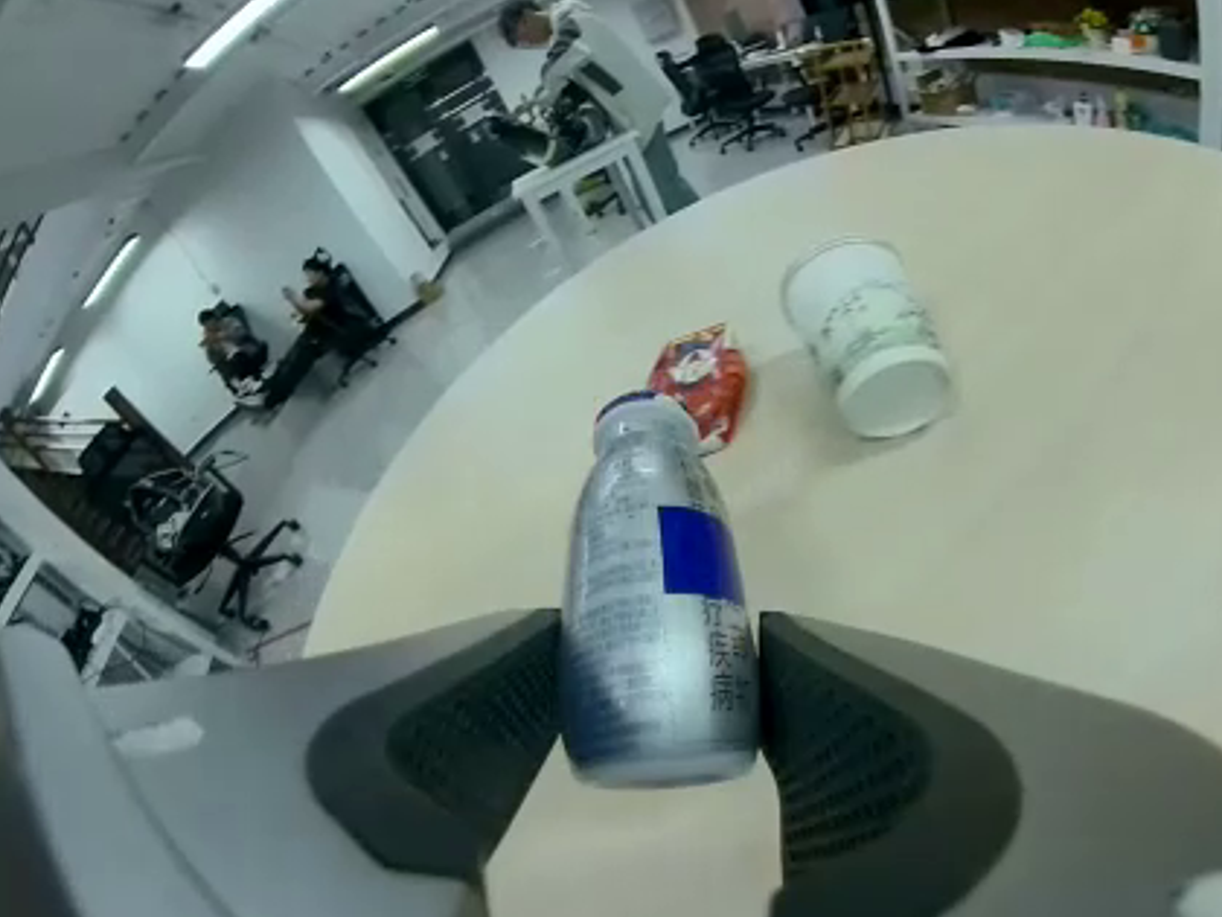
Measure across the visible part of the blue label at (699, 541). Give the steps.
Physical size: about 1.8 cm
Edge pixels: (699, 510), (699, 595)
Size in the image = 595 - 510 = 85 px
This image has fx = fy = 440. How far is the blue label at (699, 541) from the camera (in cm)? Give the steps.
Depth = focal length * physical size / size in the image = 440 * 1.8 / 85 = 9.3 cm
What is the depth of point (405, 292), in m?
4.314
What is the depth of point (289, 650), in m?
1.319
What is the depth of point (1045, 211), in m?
0.281
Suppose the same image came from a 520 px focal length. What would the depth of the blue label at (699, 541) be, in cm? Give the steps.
Depth = focal length * physical size / size in the image = 520 * 1.8 / 85 = 11.0 cm
